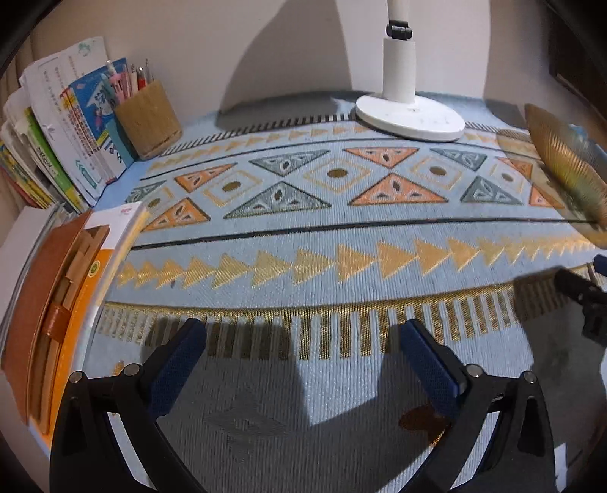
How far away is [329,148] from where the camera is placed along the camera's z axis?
22.4 cm

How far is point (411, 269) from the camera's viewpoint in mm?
130

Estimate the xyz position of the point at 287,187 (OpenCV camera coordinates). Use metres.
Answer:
(-0.011, -0.056, 0.192)

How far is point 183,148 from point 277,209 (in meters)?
0.234

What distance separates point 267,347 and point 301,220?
9.1 cm

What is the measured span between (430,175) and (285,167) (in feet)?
0.451

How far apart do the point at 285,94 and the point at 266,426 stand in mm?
427

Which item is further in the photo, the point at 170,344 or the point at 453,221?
the point at 453,221

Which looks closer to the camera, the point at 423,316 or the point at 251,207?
the point at 423,316

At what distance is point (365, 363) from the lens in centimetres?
10.3

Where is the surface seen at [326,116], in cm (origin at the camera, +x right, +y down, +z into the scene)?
(3.5, -18.6, 27.8)

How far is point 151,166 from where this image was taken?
0.284m

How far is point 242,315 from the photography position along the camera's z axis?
0.128 meters

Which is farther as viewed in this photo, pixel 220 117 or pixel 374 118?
pixel 220 117

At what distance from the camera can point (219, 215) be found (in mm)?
183

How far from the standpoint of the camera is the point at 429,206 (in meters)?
0.158

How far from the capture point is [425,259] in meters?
0.132

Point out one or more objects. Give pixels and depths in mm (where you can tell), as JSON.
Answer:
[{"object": "pen holder", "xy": [150, 120], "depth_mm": 264}, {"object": "ribbed gold bowl", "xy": [562, 167]}, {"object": "patterned cloth", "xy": [304, 243], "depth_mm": 153}]
